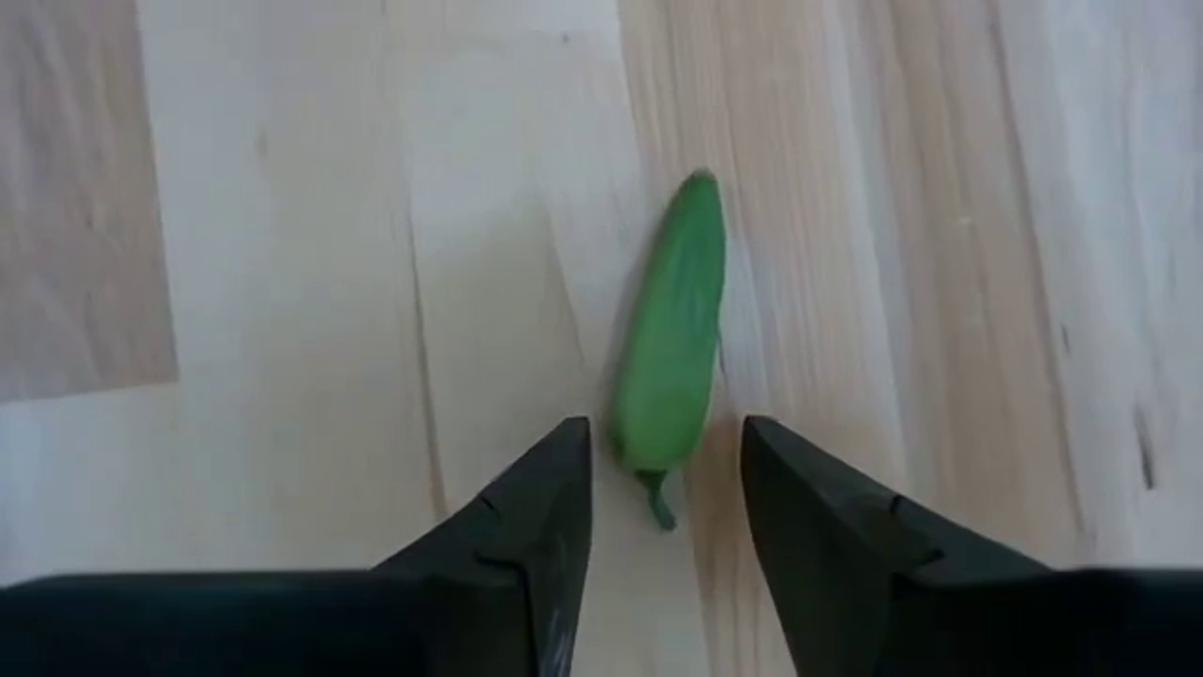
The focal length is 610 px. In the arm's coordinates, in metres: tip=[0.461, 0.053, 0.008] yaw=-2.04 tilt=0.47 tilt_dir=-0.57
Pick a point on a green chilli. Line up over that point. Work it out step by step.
Green chilli: pixel (671, 348)
Spot straight below the gripper: (667, 446)
Error right in the image ≈ 0.000 m
Error up in the image ≈ 0.017 m
Image right, in the arm's axes = (cos(yaw), sin(yaw)) = (cos(-2.04), sin(-2.04)) = (-0.452, -0.892)
Image up, in the arm's axes = (-sin(yaw), cos(yaw)) = (0.892, -0.452)
Move = error right * image right + error up * image up = 0.000 * (-0.452, -0.892) + 0.017 * (0.892, -0.452) = (0.015, -0.008) m
Goal = tip + move = (0.461, 0.053) + (0.015, -0.008) = (0.476, 0.045) m
Length of the move = sqrt(0.015^2 + (-0.008)^2) = 0.017 m
Already lined up (within 0.02 m)? 0.017 < 0.02, so yes
